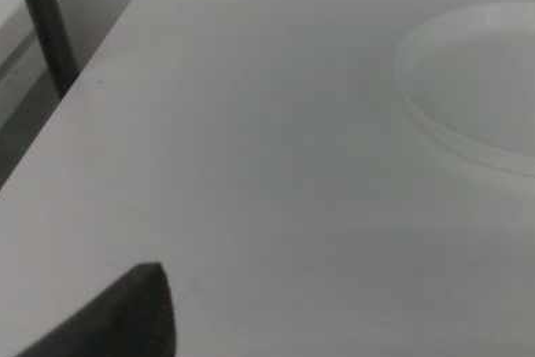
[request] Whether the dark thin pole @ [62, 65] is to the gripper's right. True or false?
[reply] False
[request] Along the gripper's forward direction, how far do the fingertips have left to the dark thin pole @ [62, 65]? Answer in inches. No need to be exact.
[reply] 12 inches
